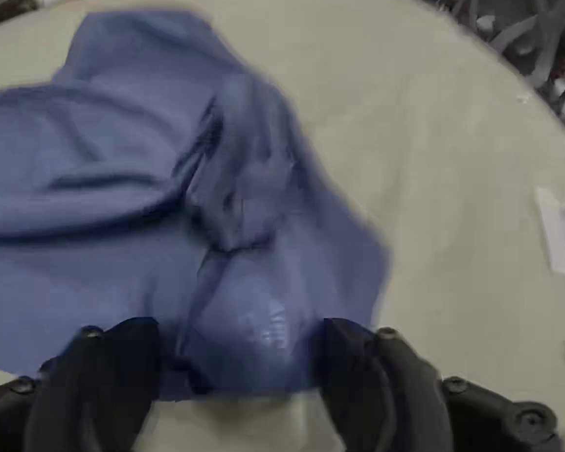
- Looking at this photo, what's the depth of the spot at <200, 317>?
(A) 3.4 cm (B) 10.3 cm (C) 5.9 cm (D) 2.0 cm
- (B)
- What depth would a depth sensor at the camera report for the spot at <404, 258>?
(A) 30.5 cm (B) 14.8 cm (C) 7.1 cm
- (B)
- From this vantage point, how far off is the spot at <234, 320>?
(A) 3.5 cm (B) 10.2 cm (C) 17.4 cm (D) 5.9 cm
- (B)
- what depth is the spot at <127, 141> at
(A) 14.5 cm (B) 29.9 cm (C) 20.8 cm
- (A)
